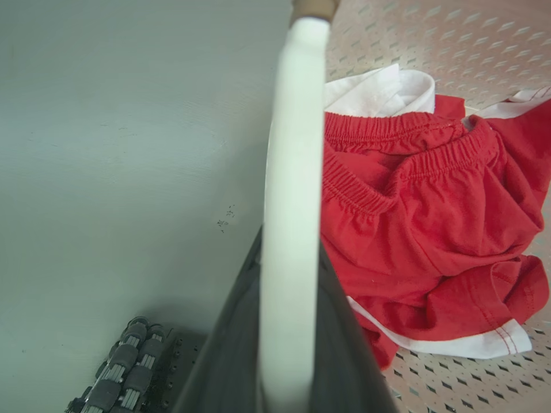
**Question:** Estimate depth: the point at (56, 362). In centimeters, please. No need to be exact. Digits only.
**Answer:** 31

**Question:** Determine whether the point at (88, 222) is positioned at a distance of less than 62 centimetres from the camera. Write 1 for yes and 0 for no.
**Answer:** 1

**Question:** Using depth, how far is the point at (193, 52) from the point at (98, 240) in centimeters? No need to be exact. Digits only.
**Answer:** 24

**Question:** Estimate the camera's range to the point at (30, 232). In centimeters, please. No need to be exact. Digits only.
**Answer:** 30

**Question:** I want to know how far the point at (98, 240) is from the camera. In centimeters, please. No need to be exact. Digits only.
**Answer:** 32

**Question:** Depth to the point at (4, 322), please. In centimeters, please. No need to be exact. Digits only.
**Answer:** 30

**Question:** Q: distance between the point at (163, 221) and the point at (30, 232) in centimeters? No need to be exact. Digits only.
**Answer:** 14

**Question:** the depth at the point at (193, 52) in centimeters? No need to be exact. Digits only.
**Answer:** 32

